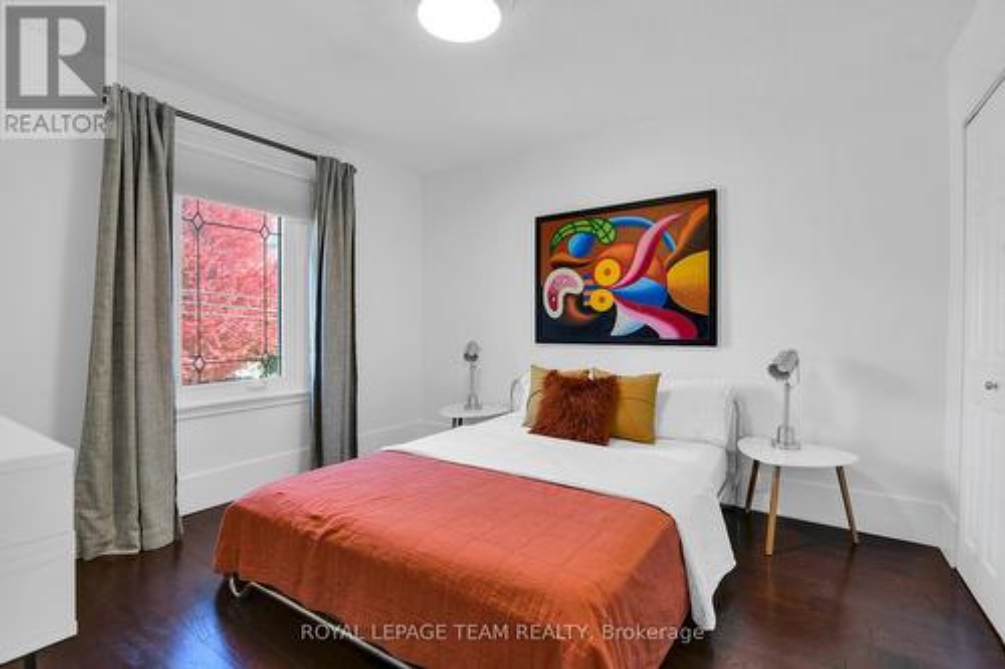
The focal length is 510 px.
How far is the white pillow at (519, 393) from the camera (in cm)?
362.7
